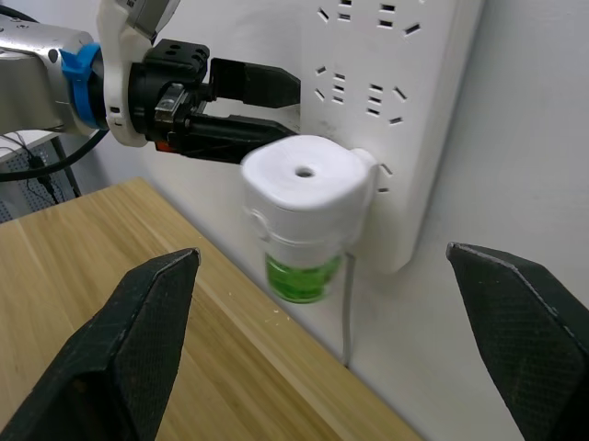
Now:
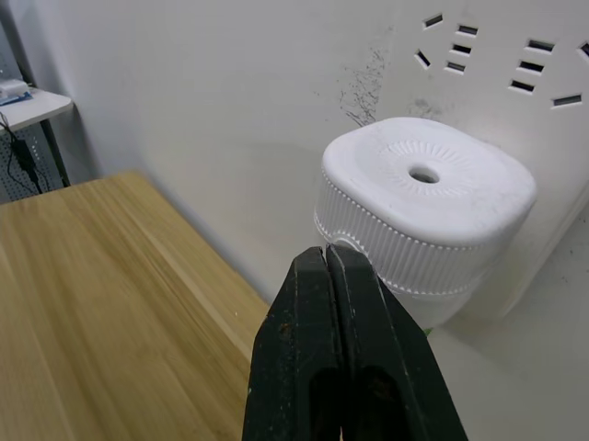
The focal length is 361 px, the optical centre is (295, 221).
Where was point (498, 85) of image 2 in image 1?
[361, 111]
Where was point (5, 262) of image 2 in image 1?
[37, 261]
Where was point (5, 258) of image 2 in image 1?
[37, 258]
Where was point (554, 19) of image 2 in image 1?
[379, 73]
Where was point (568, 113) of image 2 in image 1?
[398, 128]
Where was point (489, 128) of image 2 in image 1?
[362, 138]
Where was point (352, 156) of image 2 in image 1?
[260, 165]
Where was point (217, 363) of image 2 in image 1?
[213, 332]
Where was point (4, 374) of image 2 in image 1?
[45, 346]
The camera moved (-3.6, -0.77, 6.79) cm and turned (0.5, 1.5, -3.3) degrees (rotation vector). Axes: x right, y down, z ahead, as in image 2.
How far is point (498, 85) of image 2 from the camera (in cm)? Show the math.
Match in image 1: (361, 111)
Lens distortion: small
With the camera's turn undone = (361, 111) rotated by (-0.5, -1.5, 3.3) degrees = (357, 119)
Parallax in x = 357 - 498 = -141 px
Pixels from centre = 357 - 295 = 62 px
Depth = (focal length * move right - pixels from centre * move ahead) / parallax = (361 * (-3.6) - 62 * 6.79) / (-141) = (-1299.6 - 420.98) / (-141) = -1720.58 / (-141) = 12.2 cm
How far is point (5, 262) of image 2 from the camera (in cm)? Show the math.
Match in image 1: (37, 261)
Lens distortion: small
With the camera's turn undone = (37, 261) rotated by (-0.5, -1.5, 3.3) degrees = (20, 249)
Parallax in x = 20 - 5 = 15 px
Pixels from centre = 20 - 295 = -275 px
Depth = (focal length * move right - pixels from centre * move ahead) / parallax = (361 * (-3.6) - (-275) * 6.79) / 15 = (-1299.6 - (-1867.25)) / 15 = 567.65 / 15 = 37.8 cm
